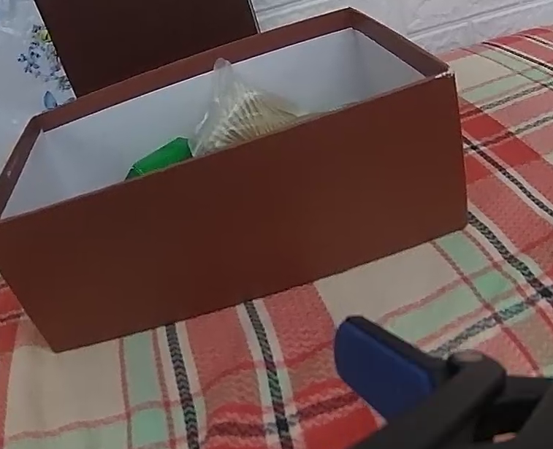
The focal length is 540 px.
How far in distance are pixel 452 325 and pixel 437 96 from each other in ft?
0.396

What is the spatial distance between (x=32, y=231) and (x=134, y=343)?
96 mm

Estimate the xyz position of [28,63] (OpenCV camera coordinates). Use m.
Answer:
(-0.253, -0.169, 0.505)

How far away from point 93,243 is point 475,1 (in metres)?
0.577

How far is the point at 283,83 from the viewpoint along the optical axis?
17.53 inches

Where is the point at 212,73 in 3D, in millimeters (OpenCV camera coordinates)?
(-51, -124, 432)

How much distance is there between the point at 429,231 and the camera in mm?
332

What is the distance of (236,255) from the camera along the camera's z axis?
0.311 meters

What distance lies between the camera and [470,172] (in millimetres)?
386

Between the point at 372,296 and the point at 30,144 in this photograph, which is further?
the point at 30,144

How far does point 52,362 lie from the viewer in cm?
32.2

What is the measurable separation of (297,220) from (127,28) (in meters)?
0.334

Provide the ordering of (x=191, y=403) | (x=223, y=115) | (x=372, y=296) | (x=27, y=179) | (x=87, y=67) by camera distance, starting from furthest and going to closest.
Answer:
(x=87, y=67) → (x=223, y=115) → (x=27, y=179) → (x=372, y=296) → (x=191, y=403)

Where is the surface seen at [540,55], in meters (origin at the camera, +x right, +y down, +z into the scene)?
(0.291, -0.173, 0.517)

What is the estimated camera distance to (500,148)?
1.316 ft

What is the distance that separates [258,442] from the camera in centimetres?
24.1

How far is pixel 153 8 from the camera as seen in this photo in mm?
517

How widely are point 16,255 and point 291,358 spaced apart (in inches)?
6.50

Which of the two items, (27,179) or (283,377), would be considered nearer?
(283,377)

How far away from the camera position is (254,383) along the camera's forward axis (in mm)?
270

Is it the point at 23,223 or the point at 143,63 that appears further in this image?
the point at 143,63

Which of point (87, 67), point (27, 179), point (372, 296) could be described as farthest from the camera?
point (87, 67)

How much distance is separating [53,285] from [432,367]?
0.259 m
